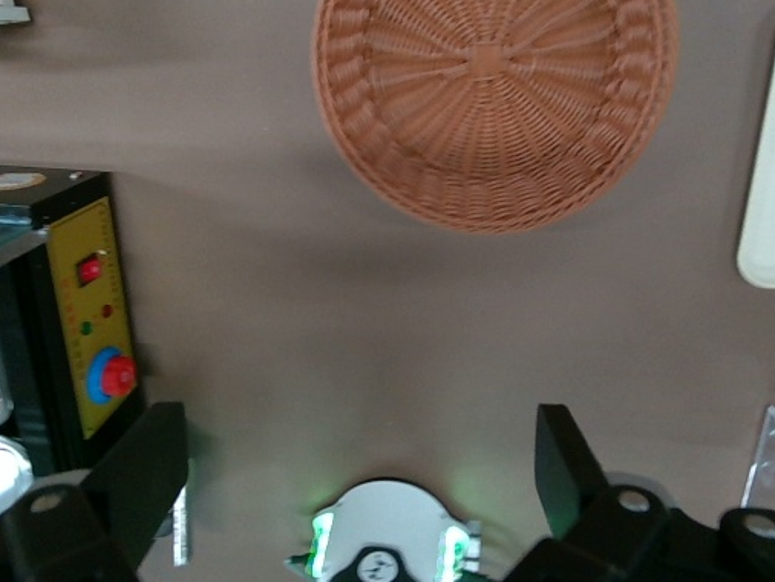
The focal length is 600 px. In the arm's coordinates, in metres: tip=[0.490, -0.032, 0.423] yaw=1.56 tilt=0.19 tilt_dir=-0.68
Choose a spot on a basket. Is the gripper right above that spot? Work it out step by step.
Basket: pixel (495, 31)
Where the gripper would land: (446, 141)
Gap right in the picture ≈ 0.042 m
Gap up in the picture ≈ 0.098 m
Picture right, in the arm's axes = (cos(yaw), sin(yaw)) = (cos(1.56), sin(1.56)) = (0.011, 1.000)
Picture up, in the arm's axes = (-sin(yaw), cos(yaw)) = (-1.000, 0.011)
Move = gap right × picture right + gap up × picture up = 0.042 × (0.011, 1.000) + 0.098 × (-1.000, 0.011) = (-0.098, 0.043) m
Goal = tip + move = (0.490, -0.032) + (-0.098, 0.043) = (0.392, 0.011) m
Distance to move = √((-0.098)² + 0.043²) = 0.107 m
Lined up (within 0.02 m)? 0.107 ≥ 0.02, so no
